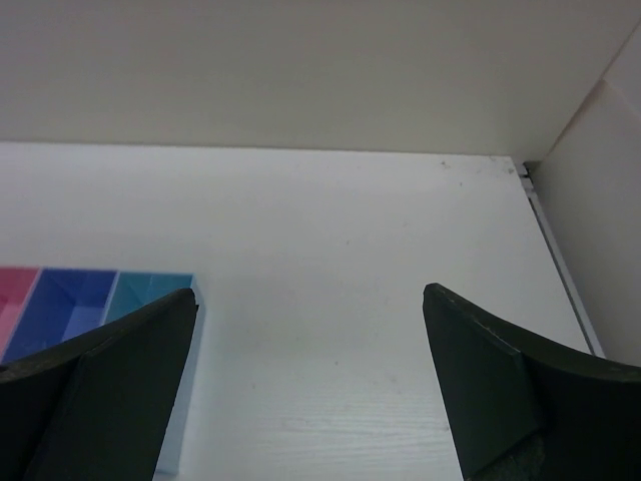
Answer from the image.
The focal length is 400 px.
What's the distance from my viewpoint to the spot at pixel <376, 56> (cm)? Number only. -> 47
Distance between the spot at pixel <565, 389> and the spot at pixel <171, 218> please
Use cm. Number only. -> 51
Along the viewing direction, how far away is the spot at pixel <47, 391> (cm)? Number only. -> 7
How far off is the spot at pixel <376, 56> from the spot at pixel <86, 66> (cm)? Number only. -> 35
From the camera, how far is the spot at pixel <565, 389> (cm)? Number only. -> 6
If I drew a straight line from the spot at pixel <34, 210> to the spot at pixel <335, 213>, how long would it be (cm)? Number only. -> 39
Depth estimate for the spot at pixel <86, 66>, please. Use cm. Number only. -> 48
